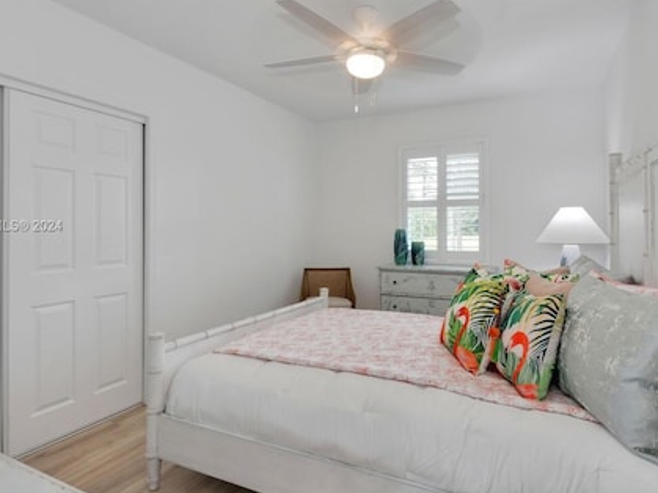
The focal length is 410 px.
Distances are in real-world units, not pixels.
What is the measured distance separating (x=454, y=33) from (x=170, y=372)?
254 cm

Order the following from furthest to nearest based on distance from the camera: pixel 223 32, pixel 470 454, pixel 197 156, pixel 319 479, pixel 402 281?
1. pixel 402 281
2. pixel 197 156
3. pixel 223 32
4. pixel 319 479
5. pixel 470 454

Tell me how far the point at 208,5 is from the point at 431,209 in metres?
2.73

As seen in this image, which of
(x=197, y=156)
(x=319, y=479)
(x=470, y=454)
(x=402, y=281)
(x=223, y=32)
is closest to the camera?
(x=470, y=454)

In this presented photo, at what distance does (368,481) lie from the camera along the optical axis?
4.96ft

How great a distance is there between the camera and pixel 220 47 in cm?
290

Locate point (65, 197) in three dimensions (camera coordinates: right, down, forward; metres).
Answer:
(-1.55, -0.30, 2.57)

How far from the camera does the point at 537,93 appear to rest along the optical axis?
3.55m

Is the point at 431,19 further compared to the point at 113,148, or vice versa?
the point at 113,148

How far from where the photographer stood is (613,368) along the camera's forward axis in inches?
45.3

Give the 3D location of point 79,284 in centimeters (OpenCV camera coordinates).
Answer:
(-150, 22, 266)

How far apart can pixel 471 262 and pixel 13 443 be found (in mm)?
3579

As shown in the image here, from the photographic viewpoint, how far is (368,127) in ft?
14.7

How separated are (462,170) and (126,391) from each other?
340 centimetres

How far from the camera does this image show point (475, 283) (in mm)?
2016

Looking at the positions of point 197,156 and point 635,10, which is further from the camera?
point 197,156

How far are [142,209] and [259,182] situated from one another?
123 cm

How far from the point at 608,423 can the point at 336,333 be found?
1.39m

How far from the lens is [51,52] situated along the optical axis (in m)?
2.41

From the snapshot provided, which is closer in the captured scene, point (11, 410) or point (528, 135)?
point (11, 410)

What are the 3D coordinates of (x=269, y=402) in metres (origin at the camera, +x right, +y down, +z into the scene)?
(-0.23, 0.62, 1.70)

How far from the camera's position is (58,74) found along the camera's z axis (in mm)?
2449

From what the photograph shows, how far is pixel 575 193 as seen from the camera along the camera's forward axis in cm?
348
